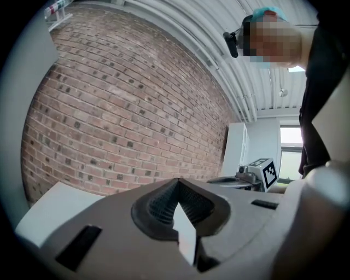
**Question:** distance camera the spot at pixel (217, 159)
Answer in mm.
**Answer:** 1205 millimetres

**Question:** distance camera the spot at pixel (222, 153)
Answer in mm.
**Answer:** 1317 millimetres

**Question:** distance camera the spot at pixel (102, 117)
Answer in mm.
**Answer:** 401 millimetres

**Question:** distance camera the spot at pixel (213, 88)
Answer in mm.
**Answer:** 1122 millimetres

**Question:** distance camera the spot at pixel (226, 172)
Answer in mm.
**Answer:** 1118 millimetres

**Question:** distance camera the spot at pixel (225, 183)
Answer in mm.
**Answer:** 170 millimetres

